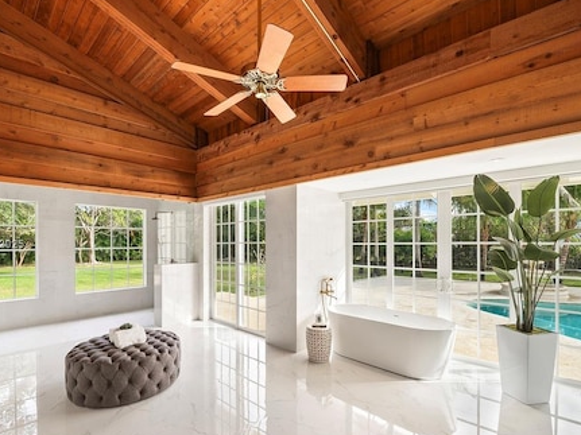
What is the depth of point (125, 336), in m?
3.443
